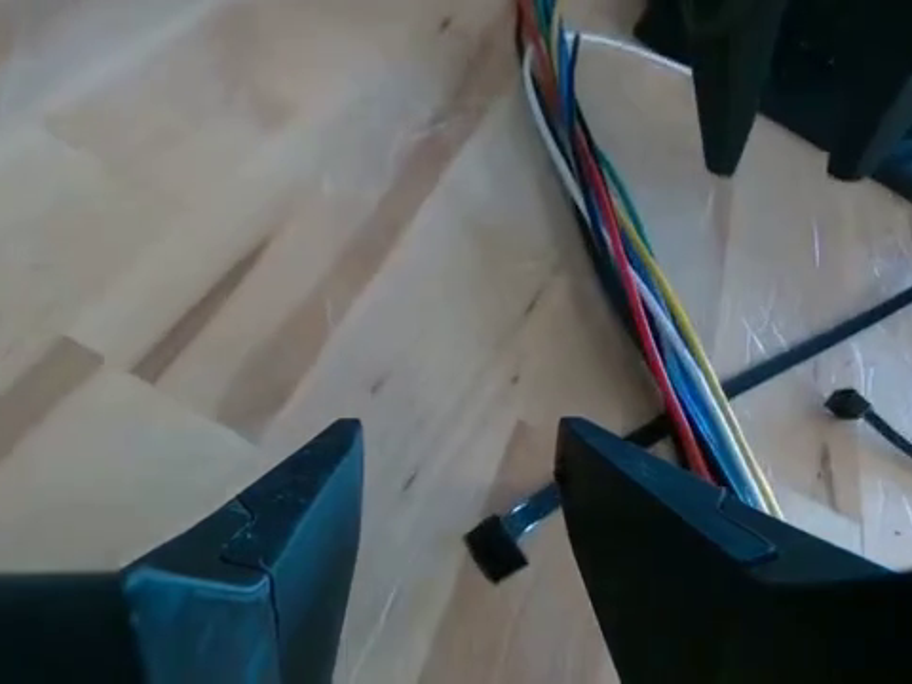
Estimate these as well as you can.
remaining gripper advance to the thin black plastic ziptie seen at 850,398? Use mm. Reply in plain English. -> Approx. 52 millimetres.
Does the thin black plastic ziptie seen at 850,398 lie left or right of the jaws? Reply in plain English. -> Looks like right.
